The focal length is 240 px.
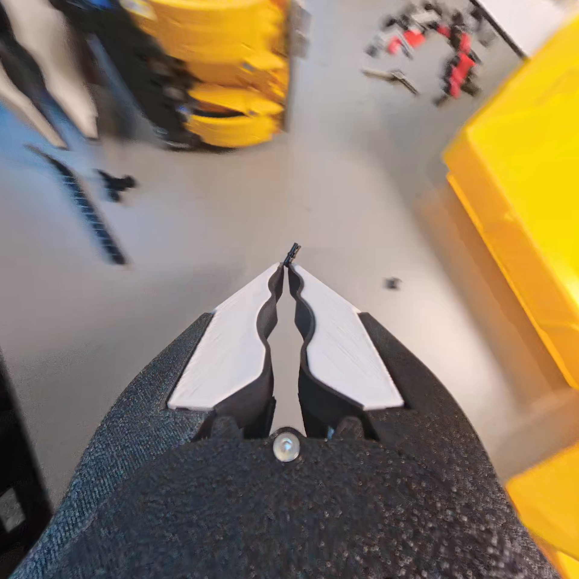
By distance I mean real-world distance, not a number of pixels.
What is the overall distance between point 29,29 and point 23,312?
0.605 ft

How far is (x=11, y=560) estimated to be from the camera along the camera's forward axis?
21.5 cm

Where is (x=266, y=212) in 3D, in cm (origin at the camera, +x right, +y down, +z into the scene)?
(-2.0, -6.5, 20.5)

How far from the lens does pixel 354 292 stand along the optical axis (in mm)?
195

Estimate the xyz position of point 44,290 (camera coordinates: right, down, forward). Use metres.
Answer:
(-0.193, 0.001, 0.192)

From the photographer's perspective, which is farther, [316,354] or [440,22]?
[440,22]

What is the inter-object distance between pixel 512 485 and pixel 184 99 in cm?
34.7

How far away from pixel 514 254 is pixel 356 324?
149mm

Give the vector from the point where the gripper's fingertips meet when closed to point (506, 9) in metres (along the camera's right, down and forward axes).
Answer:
(0.211, -0.257, 0.083)

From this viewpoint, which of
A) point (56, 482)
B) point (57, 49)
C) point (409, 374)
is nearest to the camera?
point (409, 374)

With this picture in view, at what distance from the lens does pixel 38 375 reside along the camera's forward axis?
7.14 inches

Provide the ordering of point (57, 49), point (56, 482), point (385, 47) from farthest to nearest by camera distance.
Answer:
point (385, 47), point (56, 482), point (57, 49)

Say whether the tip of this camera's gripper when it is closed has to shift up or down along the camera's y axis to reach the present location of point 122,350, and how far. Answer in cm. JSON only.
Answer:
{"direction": "down", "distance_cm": 6.1}

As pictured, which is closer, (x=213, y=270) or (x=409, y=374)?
(x=409, y=374)

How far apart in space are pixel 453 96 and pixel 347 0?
0.469 ft

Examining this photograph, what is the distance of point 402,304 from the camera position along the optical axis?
19.4cm

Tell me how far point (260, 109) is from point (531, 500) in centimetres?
30.6

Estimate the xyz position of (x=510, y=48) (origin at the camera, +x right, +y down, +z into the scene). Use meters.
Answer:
(0.212, -0.231, 0.233)

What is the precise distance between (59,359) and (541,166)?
422 millimetres

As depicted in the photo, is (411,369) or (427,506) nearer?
(427,506)

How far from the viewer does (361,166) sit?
8.36 inches

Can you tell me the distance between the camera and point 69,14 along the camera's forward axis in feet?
0.497

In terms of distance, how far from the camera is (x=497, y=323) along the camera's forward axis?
192 mm

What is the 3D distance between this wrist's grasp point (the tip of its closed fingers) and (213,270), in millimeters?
76

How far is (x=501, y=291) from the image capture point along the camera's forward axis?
0.196 metres

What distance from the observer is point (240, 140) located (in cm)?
18.8

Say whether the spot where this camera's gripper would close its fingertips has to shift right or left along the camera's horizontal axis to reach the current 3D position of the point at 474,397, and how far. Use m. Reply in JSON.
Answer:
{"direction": "right", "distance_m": 0.139}
